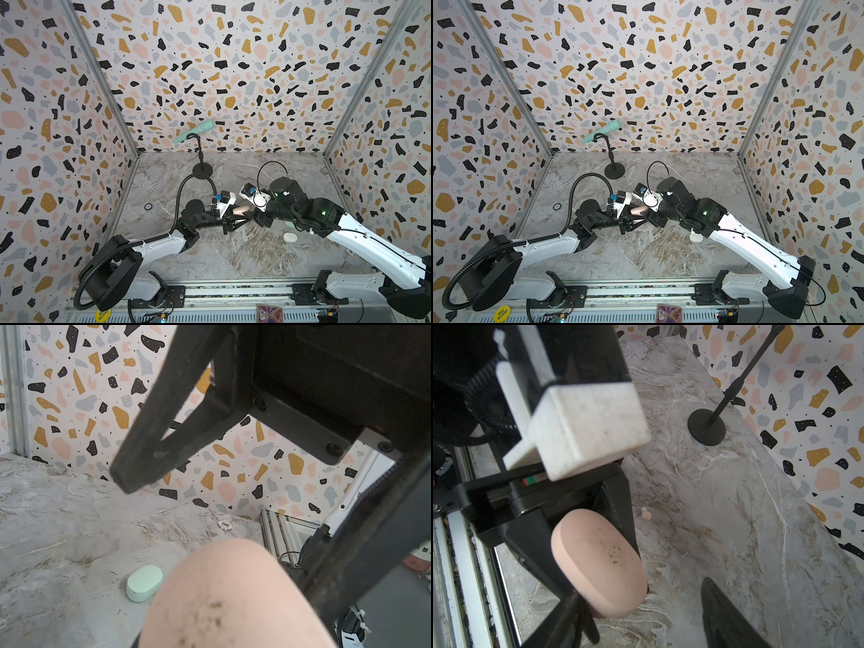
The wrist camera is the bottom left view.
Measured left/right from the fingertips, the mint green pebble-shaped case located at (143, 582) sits 3.9 inches to the left.
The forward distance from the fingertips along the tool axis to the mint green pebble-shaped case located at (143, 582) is 8.3 inches.
